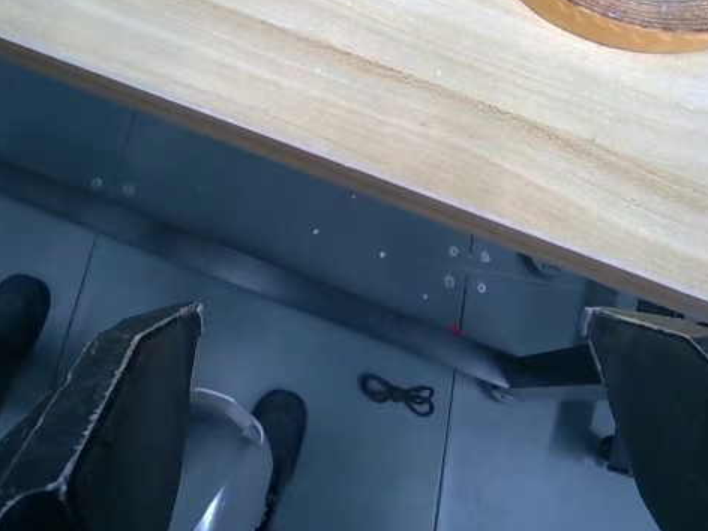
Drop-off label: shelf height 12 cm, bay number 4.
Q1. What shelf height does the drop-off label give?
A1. 12 cm

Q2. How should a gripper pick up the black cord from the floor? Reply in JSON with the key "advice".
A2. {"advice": "Pinch it gently around its gathered middle and lift it straight up so that the loops stay together."}

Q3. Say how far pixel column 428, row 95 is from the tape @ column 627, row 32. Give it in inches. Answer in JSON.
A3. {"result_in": 2.6}

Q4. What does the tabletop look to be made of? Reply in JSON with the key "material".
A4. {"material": "wood or wood-look laminate"}

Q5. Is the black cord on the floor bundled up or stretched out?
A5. The black cord is bundled up.

